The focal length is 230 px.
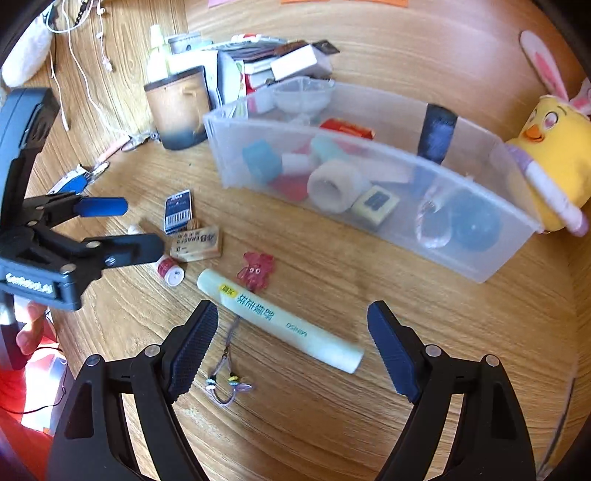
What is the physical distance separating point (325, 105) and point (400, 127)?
98 mm

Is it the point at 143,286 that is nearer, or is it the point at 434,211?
the point at 434,211

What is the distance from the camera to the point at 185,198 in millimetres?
202

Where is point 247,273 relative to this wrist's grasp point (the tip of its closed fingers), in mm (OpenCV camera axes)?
(-31, -17, 24)

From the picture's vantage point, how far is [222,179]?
8.23 inches

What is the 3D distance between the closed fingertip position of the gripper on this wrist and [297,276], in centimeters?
2.7

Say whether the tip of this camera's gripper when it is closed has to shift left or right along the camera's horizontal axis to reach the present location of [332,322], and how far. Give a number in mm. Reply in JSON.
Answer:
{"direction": "right", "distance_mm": 24}

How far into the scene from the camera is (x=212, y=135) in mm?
170

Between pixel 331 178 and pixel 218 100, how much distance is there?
0.810 feet

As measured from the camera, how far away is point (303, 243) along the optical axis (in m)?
0.169

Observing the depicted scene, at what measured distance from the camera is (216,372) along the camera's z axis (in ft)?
0.371

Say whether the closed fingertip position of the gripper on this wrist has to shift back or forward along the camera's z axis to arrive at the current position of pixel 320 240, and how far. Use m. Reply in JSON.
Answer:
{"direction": "forward", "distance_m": 0.041}

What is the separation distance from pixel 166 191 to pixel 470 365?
0.949ft

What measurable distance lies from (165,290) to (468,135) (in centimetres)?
33.1

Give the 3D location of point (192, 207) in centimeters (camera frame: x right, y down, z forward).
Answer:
(-9.5, -3.7, 20.4)

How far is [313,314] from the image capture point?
134 mm

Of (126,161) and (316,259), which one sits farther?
(126,161)

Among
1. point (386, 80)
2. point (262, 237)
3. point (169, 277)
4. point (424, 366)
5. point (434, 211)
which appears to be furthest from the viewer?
point (386, 80)

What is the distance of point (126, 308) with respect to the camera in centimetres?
13.8

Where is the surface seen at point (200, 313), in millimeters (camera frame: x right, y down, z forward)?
(-39, 30, 90)

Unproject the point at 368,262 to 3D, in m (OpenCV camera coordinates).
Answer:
(0.055, 0.012, 0.155)

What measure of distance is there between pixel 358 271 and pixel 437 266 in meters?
0.065

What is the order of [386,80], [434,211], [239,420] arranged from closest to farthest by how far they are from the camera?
[239,420] → [434,211] → [386,80]

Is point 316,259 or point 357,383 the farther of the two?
point 316,259

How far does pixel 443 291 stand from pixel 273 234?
0.136 meters

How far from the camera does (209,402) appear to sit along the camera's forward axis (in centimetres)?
10.1

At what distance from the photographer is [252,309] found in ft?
0.397
